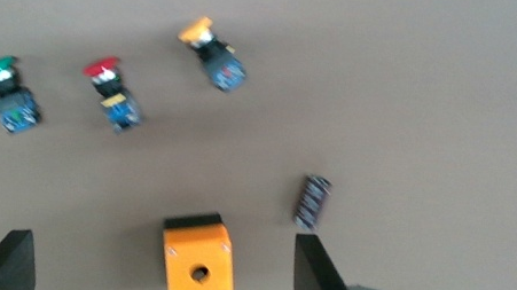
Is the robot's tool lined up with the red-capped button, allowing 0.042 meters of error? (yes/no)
no
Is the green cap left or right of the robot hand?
left
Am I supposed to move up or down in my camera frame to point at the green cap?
up
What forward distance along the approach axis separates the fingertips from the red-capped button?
around 0.315 meters
